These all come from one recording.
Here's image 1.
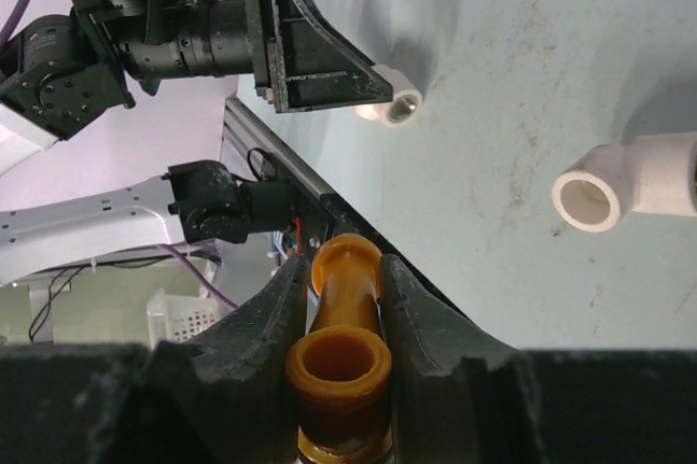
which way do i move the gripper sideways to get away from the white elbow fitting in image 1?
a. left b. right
a
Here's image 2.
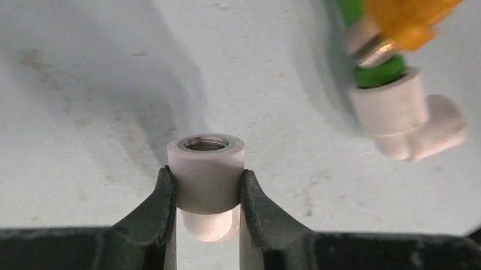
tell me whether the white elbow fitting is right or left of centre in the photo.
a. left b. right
b
